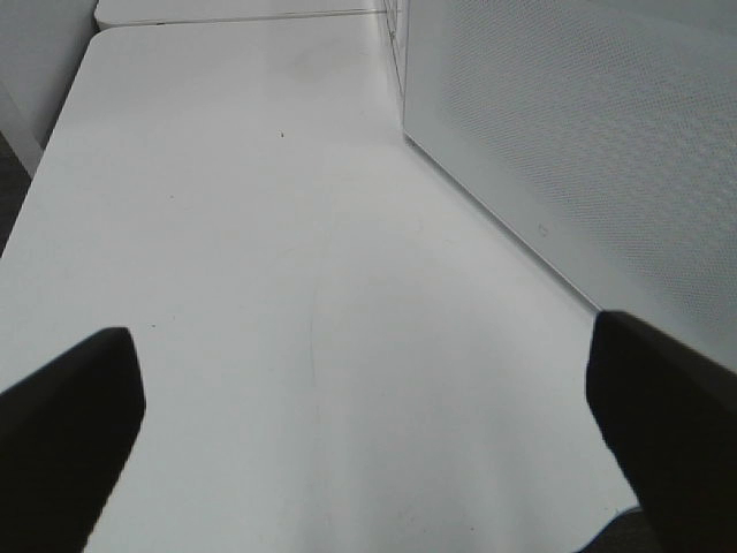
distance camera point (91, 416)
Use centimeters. 10.3
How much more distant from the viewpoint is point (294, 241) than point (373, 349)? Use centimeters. 6.9
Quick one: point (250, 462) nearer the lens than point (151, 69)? yes
